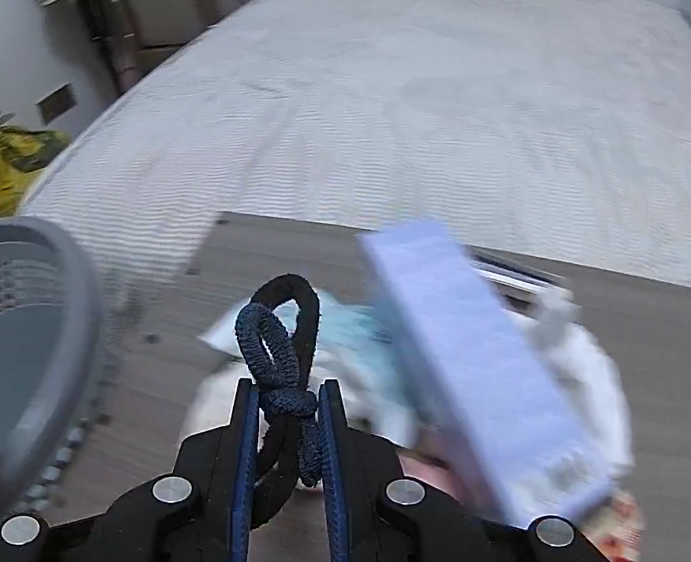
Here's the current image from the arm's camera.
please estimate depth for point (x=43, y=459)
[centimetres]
around 19.3cm
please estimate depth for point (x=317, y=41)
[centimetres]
around 82.3cm
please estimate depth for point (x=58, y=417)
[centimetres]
around 20.3cm
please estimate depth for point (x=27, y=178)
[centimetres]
around 108.6cm
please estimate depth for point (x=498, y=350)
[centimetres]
around 18.5cm
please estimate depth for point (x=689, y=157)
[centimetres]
around 55.6cm
